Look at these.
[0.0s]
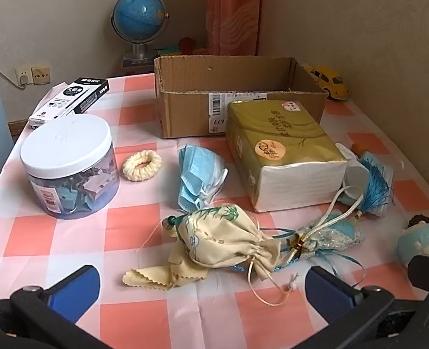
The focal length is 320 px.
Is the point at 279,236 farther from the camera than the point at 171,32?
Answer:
no
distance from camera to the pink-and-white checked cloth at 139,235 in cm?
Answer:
The pink-and-white checked cloth at 139,235 sits about 29.1 centimeters away.
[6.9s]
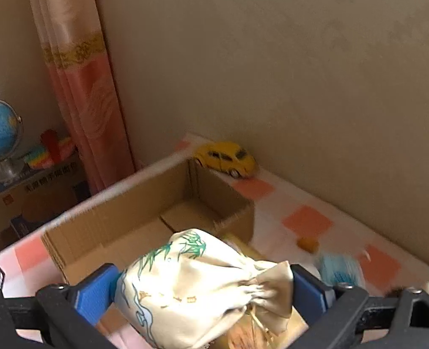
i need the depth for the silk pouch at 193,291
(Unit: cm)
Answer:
Around 12.1 centimeters.
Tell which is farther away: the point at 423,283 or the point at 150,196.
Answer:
That would be the point at 150,196.
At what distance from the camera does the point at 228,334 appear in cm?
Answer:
It's 24.0 centimeters away.
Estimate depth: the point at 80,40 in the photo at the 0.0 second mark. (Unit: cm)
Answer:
About 121.1 centimeters from the camera.
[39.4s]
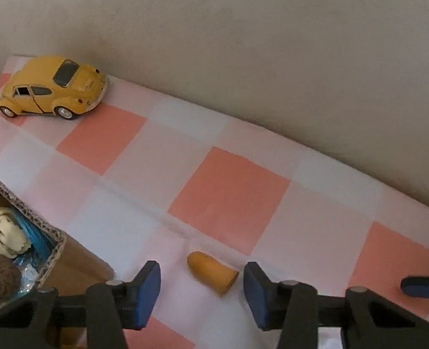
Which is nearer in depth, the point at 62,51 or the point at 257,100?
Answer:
Closer: the point at 257,100
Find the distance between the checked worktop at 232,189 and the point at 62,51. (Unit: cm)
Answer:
roughly 22.0 centimeters
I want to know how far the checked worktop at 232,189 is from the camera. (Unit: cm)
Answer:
Depth: 19.3 centimeters.
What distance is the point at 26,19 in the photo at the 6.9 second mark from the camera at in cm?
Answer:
Around 91.6 centimeters.
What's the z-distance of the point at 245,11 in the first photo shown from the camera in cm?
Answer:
It's 91.2 centimeters away.
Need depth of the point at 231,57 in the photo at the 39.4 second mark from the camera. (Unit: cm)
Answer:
Approximately 18.4 centimeters.
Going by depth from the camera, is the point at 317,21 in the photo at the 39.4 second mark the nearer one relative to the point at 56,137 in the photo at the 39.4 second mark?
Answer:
yes
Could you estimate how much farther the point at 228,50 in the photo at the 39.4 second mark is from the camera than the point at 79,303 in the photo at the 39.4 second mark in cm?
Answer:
I'd say 9.2 centimeters.
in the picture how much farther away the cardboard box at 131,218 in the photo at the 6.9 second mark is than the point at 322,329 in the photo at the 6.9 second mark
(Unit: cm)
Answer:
34.8 centimeters farther.
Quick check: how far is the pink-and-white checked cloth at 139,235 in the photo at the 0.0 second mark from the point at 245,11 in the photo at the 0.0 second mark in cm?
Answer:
About 86.9 centimeters.
